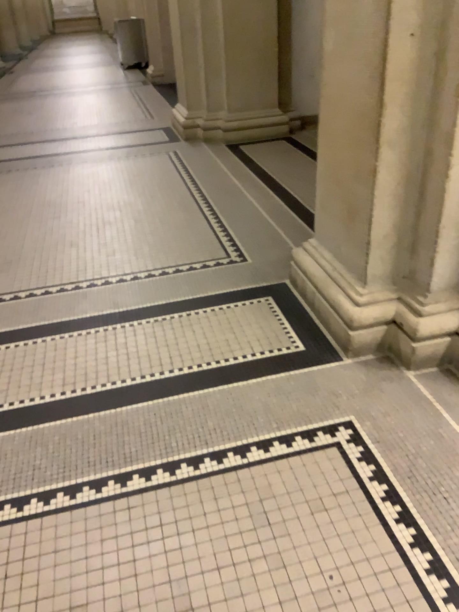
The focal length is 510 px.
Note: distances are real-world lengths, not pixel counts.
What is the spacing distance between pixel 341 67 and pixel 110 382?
153 centimetres

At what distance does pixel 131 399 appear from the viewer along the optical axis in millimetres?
1996

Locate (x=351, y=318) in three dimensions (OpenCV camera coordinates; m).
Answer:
(0.50, 0.08, 2.09)

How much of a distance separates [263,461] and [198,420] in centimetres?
30

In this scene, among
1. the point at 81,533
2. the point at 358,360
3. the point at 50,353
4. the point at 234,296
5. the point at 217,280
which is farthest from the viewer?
the point at 217,280

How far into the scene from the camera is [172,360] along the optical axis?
7.19ft

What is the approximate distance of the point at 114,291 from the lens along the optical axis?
2756mm

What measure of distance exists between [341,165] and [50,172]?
3.49 m

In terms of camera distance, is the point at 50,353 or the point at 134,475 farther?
the point at 50,353

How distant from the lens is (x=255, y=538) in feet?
4.76

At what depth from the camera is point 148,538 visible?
1469 millimetres

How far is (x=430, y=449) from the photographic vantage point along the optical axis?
169 centimetres

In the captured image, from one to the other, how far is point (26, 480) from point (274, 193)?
2.83 m

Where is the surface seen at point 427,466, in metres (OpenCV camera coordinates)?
(0.63, 0.53, 1.63)

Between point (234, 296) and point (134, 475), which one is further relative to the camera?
point (234, 296)

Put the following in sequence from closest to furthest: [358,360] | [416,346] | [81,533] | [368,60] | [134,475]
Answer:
[81,533]
[134,475]
[368,60]
[416,346]
[358,360]

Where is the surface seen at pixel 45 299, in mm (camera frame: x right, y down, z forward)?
(-974, -3, 2729)

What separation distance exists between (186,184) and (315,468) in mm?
3041

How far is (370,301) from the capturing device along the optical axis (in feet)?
6.82

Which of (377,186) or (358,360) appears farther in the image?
(358,360)

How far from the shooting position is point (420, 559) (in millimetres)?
1365

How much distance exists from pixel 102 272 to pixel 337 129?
1.56 m

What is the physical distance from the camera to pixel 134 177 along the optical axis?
4.48 meters
